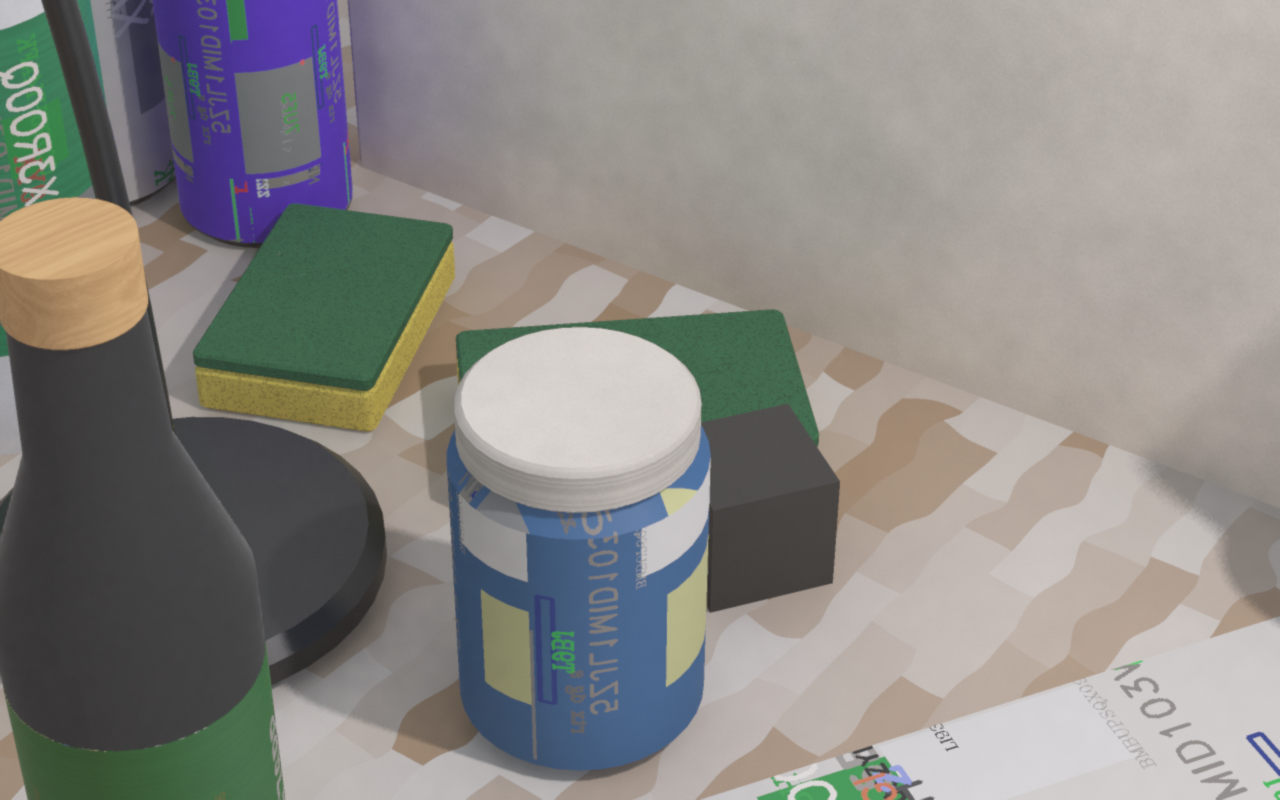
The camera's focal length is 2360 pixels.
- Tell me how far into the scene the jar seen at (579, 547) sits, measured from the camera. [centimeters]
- 61.7 centimeters.
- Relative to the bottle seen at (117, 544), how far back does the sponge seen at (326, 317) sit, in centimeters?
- 31.2 centimeters.
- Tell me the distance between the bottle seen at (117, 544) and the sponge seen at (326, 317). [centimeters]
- 31.7 centimeters.
